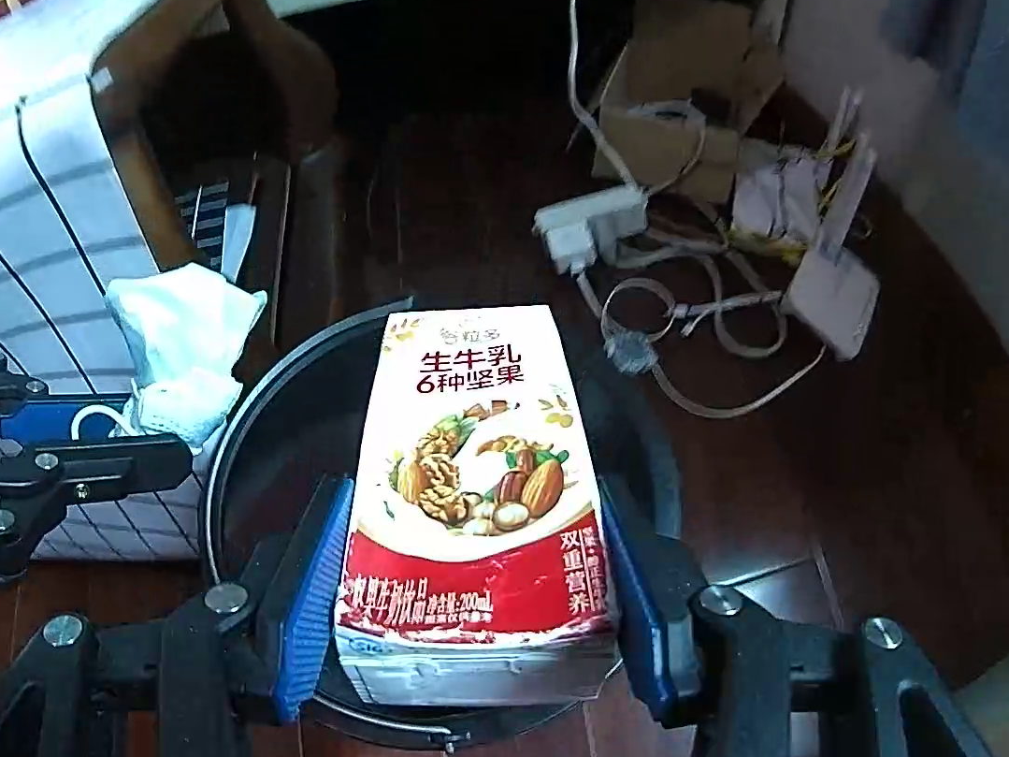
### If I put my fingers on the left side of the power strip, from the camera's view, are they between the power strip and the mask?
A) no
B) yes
B)

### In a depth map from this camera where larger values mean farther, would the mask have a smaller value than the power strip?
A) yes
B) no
A)

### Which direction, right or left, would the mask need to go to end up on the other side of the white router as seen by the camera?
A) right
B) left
A)

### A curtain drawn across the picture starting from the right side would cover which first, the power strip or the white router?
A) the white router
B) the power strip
A)

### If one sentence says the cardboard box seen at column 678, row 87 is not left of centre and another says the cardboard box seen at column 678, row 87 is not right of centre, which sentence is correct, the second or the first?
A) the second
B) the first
B)

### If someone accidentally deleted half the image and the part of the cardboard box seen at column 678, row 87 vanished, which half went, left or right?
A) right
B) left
A)

